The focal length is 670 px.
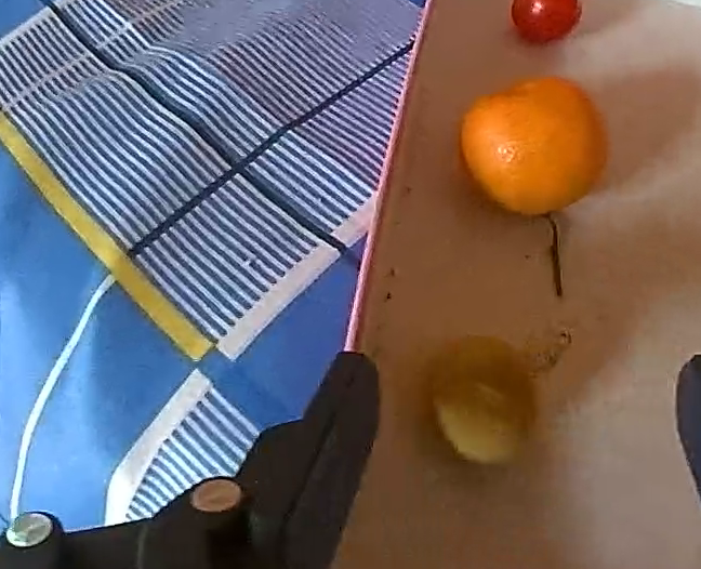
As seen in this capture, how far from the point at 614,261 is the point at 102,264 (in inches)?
5.83

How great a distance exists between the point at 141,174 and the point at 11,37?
4.41 inches

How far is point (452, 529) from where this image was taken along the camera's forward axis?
14.4 centimetres

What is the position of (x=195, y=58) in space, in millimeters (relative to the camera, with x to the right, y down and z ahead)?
(-59, -78, 226)

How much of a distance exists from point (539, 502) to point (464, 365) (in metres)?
0.039

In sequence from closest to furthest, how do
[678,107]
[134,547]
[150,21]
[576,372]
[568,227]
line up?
[134,547] → [576,372] → [568,227] → [678,107] → [150,21]

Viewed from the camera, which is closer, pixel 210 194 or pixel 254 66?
pixel 210 194

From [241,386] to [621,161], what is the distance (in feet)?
0.449

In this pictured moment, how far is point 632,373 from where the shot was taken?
162 mm

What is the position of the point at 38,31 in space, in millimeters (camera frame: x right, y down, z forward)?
(-136, -96, 241)

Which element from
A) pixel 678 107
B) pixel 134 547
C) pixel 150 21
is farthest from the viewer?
pixel 150 21

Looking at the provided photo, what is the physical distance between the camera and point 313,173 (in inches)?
7.86

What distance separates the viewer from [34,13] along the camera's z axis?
0.813 feet

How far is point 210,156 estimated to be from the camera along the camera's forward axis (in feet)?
0.664

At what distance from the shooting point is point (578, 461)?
151 mm

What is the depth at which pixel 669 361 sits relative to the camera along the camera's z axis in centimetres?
16.3

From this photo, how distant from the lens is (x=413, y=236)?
0.606ft

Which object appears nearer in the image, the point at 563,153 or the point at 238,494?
the point at 238,494

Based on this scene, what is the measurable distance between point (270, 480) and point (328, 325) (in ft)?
0.293

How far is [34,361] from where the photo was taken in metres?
0.185

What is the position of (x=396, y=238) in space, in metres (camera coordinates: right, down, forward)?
(0.012, -0.012, 0.178)

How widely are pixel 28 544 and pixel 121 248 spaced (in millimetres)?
122

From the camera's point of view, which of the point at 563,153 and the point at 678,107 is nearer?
the point at 563,153
